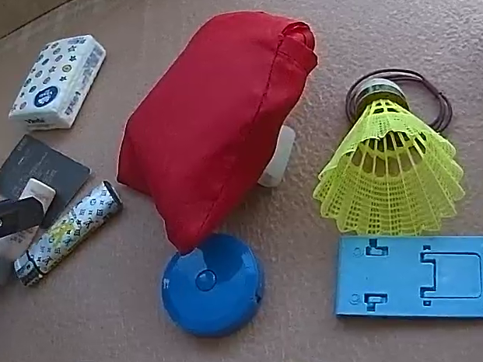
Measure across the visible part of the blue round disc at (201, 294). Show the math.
Physical size ≈ 5.0 cm
Edge pixels: (167, 312), (259, 264)
Size in the image = √((259 - 167)² + (312 - 264)²) = 104 px
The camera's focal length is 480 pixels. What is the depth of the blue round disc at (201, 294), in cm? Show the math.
Depth = focal length · physical size / size in the image = 480 · 5.0 / 104 = 23.1 cm
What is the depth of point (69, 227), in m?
0.29
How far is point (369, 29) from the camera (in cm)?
26.8
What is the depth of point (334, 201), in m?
0.20
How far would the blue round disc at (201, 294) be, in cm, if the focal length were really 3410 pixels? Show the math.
Depth = focal length · physical size / size in the image = 3410 · 5.0 / 104 = 163.9 cm
